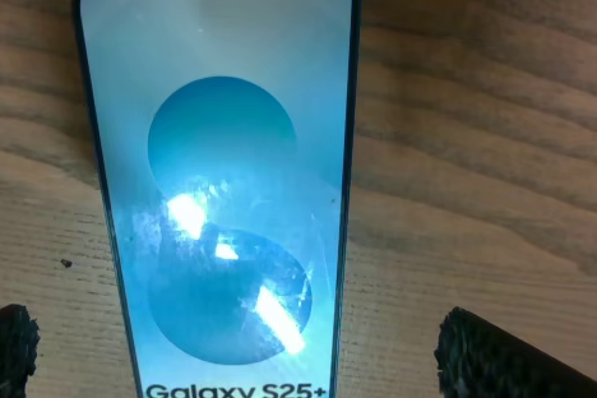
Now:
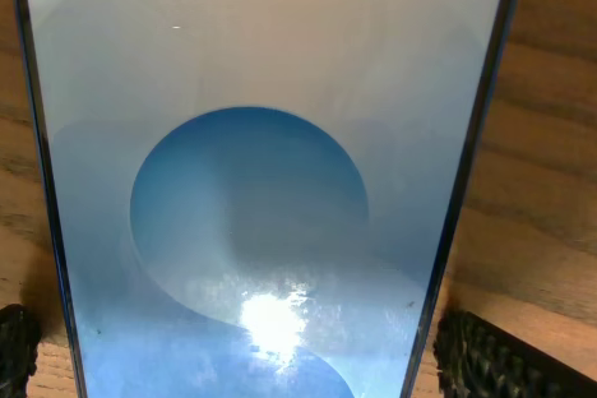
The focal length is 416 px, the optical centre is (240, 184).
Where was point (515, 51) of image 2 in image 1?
[379, 33]
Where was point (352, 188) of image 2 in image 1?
[285, 124]
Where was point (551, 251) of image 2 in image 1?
[428, 163]
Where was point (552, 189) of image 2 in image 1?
[420, 120]
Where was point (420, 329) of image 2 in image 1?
[341, 218]
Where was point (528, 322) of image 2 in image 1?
[423, 216]
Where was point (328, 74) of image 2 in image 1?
[262, 54]
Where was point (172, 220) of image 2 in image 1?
[176, 154]
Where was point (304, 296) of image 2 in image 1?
[264, 200]
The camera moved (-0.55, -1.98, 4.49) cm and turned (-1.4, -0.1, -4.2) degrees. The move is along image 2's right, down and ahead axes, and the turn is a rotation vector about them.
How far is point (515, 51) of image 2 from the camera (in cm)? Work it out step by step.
Same point in image 1: (379, 33)
Lens distortion: small
Without the rotation = (379, 33) rotated by (1.4, 0.1, 4.2) degrees = (392, 32)
Shift in x = 392 - 515 = -123 px
Pixels from centre = 392 - 240 = 152 px
Depth = (focal length * move right - pixels from centre * move ahead) / shift = (416 * (-0.55) - 152 * 4.49) / (-123) = (-228.8 - 682.48) / (-123) = -911.28 / (-123) = 7.4 cm
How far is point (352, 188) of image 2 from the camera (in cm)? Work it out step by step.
Same point in image 1: (285, 124)
Lens distortion: small
Without the rotation = (285, 124) rotated by (1.4, 0.1, 4.2) degrees = (291, 117)
Shift in y = 117 - 188 = -71 px
Pixels from centre = 117 - 184 = -67 px
Depth = (focal length * move down - pixels from centre * move ahead) / shift = (416 * (-1.98) - (-67) * 4.49) / (-71) = (-823.68 - (-300.83)) / (-71) = -522.85 / (-71) = 7.4 cm
